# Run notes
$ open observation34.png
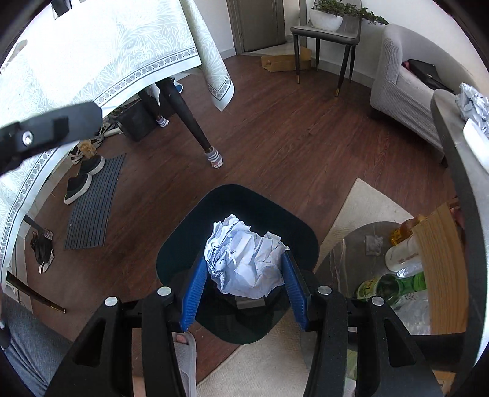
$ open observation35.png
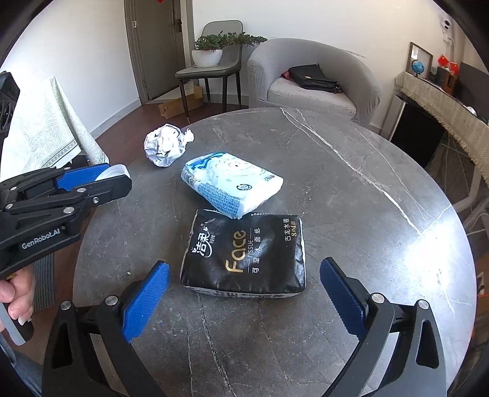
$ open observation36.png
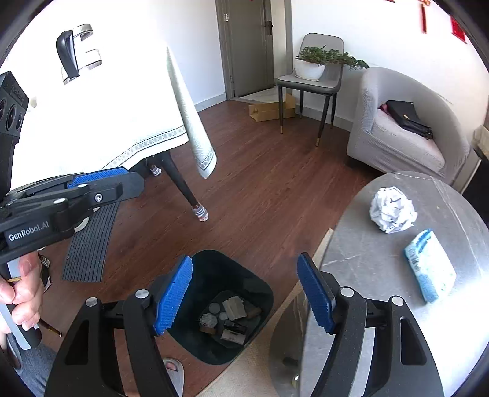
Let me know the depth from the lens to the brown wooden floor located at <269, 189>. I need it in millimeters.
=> 951 mm
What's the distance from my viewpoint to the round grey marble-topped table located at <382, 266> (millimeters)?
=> 137 mm
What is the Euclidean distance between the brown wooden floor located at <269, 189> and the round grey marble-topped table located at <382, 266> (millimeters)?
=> 826 mm
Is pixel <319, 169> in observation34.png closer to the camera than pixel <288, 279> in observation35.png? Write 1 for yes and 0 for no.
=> 0
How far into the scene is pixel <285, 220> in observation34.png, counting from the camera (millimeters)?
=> 319 mm
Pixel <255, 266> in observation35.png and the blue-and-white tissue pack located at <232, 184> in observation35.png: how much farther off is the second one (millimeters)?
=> 27 mm
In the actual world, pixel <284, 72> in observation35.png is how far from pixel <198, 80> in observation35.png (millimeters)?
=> 877 mm
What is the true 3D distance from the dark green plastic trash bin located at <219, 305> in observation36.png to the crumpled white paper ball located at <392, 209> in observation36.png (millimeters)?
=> 599 mm
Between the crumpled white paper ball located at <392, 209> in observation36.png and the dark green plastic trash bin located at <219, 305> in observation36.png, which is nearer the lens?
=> the crumpled white paper ball
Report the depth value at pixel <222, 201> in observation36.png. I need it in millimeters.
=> 923 mm
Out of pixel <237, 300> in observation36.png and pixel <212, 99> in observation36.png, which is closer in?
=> pixel <237, 300> in observation36.png
